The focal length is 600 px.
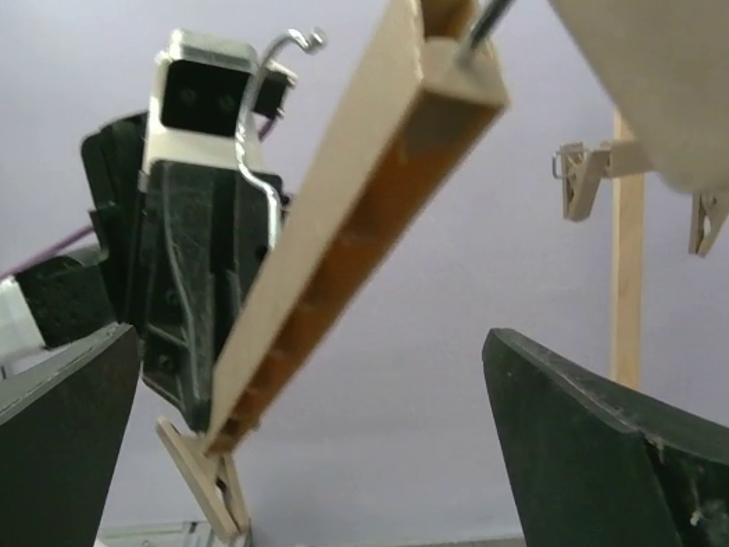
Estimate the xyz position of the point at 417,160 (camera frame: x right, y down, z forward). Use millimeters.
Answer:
(9, -20, 105)

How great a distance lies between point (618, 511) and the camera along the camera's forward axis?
87 millimetres

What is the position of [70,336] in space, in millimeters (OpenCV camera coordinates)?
(-187, 40, 369)

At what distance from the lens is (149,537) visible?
77.5 cm

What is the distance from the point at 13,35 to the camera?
64.1 cm

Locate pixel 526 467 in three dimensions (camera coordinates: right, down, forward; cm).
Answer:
(3.2, 3.9, 12.3)

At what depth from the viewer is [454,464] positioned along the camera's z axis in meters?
0.804

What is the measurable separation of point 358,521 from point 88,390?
2.524ft

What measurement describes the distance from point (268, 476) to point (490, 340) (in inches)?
27.92

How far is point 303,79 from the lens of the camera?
0.674m

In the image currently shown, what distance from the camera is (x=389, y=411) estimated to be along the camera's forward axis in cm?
78.0

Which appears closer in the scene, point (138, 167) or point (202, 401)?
point (202, 401)

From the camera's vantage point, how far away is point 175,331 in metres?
0.257

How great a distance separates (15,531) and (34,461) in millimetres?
10

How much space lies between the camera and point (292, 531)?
81.5 centimetres

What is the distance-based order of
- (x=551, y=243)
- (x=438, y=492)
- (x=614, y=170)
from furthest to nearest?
(x=438, y=492)
(x=551, y=243)
(x=614, y=170)

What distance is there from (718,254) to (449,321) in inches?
12.98

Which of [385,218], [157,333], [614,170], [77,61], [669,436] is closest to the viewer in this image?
[669,436]

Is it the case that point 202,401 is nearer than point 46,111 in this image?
Yes

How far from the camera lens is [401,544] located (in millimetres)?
762

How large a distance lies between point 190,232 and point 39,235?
0.548 m

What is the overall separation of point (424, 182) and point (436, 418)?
27.99 inches

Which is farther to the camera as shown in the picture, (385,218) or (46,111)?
(46,111)
